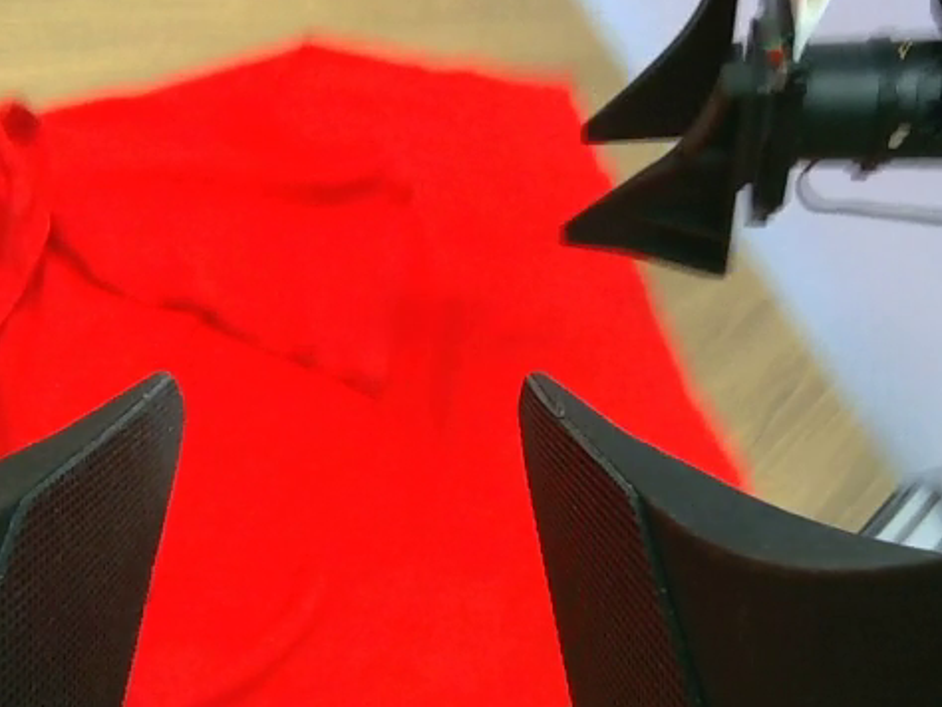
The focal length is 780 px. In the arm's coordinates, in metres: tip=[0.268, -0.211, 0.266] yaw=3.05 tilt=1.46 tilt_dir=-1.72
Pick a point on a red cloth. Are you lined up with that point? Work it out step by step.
Red cloth: at (309, 229)
Spot straight below the gripper: (100, 613)
Error right in the picture: about 0.087 m
Error up in the picture: about 0.238 m
Picture right, in the arm's axes = (cos(yaw), sin(yaw)) = (cos(3.05), sin(3.05)) = (-0.996, 0.091)
Picture up, in the arm's axes = (-sin(yaw), cos(yaw)) = (-0.091, -0.996)
Move = error right * picture right + error up * picture up = 0.087 * (-0.996, 0.091) + 0.238 * (-0.091, -0.996) = (-0.108, -0.229) m
Target = tip + move = (0.268, -0.211) + (-0.108, -0.229) = (0.160, -0.440) m
Distance to move = sqrt((-0.108)^2 + (-0.229)^2) = 0.253 m
Lined up (within 0.02 m)? 0.253 >= 0.02, so no
